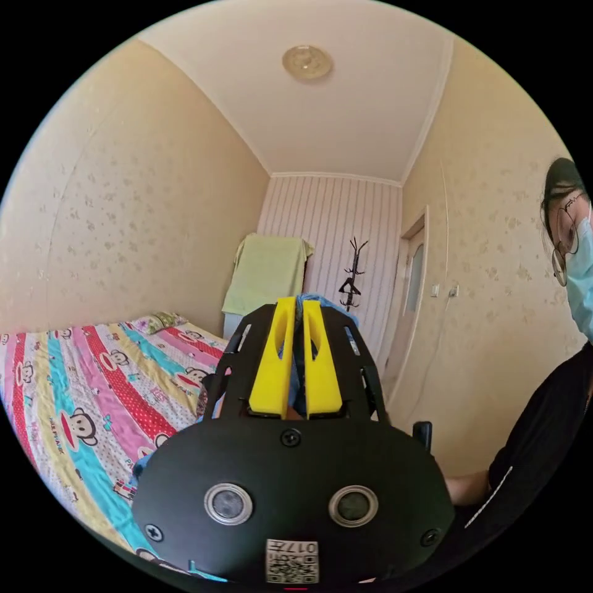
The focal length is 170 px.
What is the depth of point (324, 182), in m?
2.480
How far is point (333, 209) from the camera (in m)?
2.469
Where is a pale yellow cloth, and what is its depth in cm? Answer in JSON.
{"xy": [269, 270], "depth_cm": 229.4}
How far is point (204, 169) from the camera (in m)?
1.479
